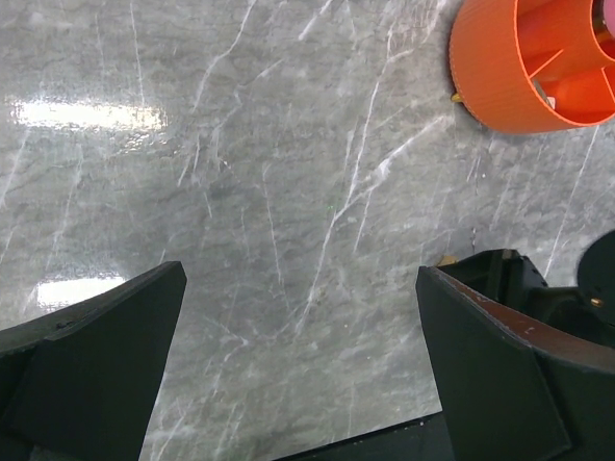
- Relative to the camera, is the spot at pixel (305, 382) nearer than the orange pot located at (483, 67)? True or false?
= False.
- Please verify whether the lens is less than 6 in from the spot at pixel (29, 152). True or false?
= False.
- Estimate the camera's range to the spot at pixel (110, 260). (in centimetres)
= 29.7
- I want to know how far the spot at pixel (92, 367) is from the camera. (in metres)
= 0.091
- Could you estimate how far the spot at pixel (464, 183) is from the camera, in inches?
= 16.0
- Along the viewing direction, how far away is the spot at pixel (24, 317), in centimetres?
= 28.2
